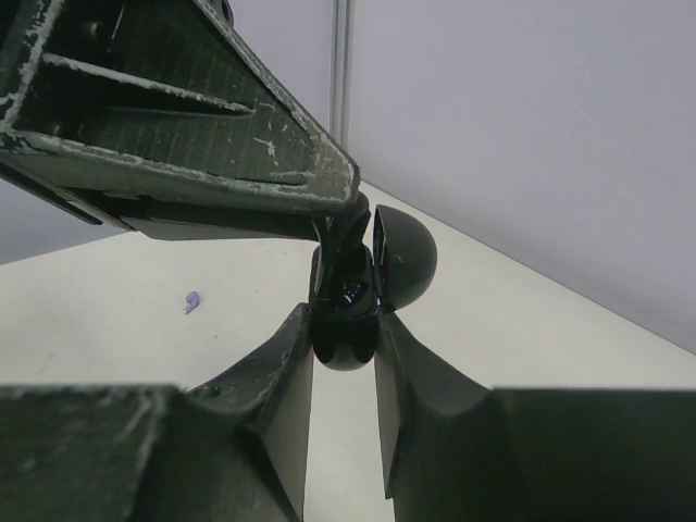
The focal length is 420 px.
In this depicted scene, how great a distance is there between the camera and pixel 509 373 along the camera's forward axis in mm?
448

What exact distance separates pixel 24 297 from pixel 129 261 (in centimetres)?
12.4

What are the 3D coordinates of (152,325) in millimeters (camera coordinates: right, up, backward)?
(-222, -70, -476)

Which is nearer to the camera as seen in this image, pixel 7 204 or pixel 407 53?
pixel 7 204

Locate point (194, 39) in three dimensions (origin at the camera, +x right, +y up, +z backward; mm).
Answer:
(-41, 59, -110)

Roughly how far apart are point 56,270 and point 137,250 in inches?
3.97

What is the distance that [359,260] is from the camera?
13.3cm

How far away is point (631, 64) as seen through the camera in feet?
1.54

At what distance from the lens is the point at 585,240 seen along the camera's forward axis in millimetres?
573

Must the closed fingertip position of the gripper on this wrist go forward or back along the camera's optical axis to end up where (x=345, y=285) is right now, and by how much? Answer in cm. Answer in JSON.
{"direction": "back", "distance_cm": 2.1}

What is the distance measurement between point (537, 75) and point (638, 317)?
344 mm

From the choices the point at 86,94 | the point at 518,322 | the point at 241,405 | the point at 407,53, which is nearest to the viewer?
the point at 241,405

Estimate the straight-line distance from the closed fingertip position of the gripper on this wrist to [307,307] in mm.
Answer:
15

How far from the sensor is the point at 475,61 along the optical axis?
0.61 meters

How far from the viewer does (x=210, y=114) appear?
0.345 feet

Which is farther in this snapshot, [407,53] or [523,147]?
[407,53]

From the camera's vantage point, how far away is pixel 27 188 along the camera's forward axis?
11.7cm

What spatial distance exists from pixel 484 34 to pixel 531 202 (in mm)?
247

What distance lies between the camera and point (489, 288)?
1.891 feet

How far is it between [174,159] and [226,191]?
0.01m

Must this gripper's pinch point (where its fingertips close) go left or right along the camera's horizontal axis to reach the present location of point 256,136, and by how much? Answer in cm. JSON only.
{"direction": "left", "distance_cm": 2.1}

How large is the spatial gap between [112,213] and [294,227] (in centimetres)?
5.8

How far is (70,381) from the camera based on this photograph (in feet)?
1.33

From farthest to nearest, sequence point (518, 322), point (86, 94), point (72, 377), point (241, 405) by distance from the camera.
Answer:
point (518, 322) > point (72, 377) > point (86, 94) > point (241, 405)

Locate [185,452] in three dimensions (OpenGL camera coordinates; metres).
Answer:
(-0.015, -0.018, -0.039)

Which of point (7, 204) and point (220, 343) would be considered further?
point (7, 204)

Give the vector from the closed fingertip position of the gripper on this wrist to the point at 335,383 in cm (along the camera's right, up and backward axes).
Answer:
(-1.3, -10.2, -27.5)
